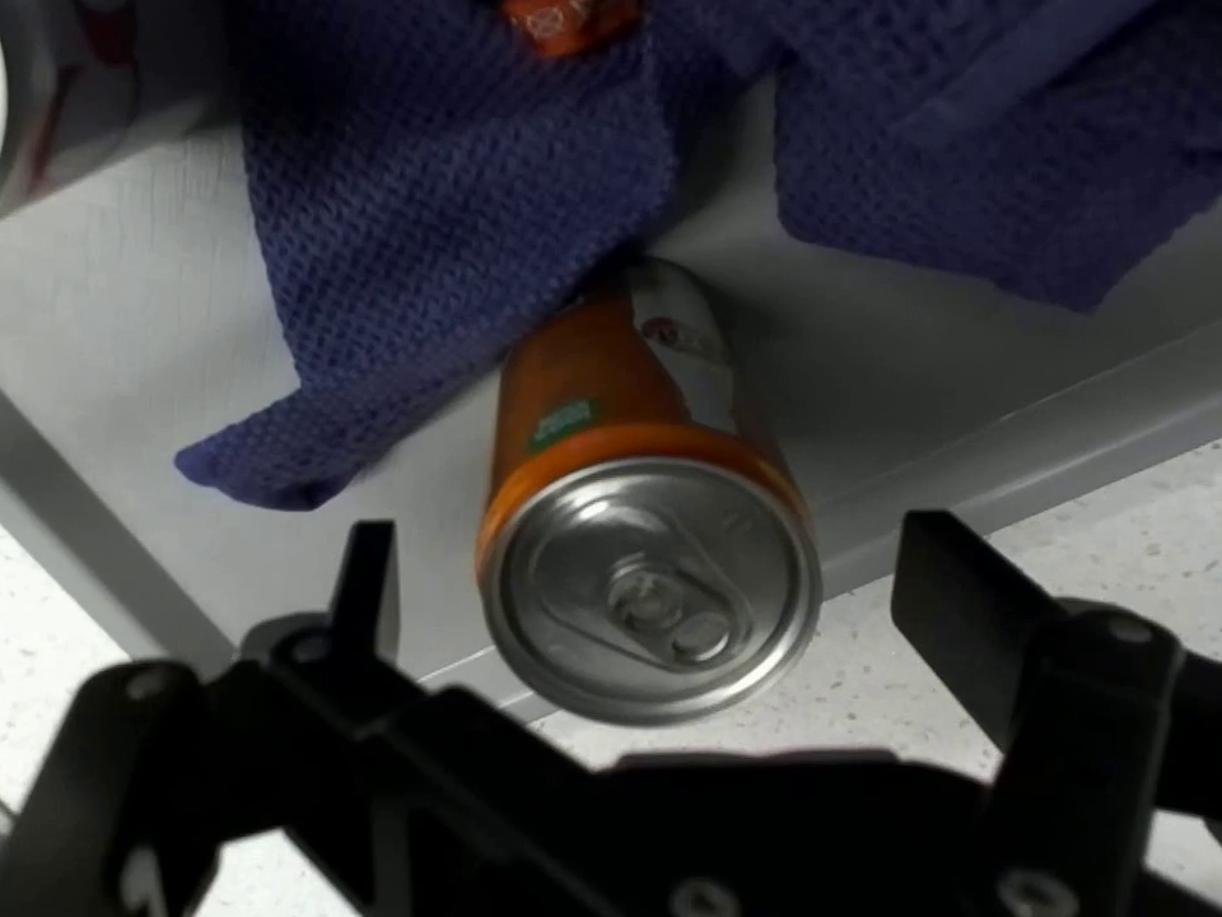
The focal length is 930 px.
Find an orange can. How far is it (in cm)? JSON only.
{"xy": [649, 508], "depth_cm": 14.5}
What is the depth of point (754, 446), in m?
0.147
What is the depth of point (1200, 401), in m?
0.226
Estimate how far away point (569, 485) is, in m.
0.145
